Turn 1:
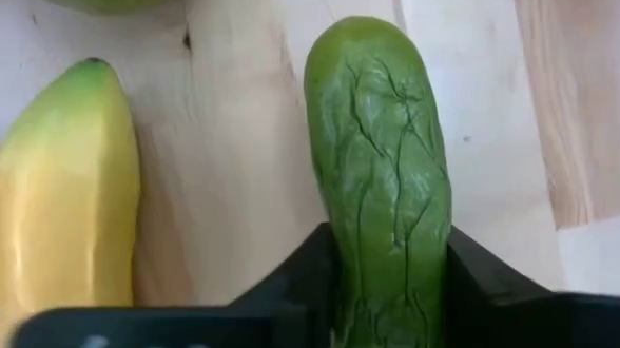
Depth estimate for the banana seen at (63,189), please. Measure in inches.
About 4 inches
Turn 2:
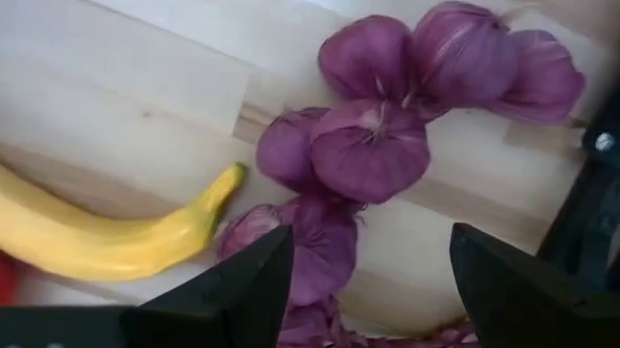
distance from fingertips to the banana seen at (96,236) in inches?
About 7 inches
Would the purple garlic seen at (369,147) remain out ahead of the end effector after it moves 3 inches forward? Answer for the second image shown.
Nope
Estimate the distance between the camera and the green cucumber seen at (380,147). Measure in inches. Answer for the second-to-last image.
About 3 inches
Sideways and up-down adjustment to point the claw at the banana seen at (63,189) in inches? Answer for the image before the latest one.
Left by 3 inches, up by 1 inch
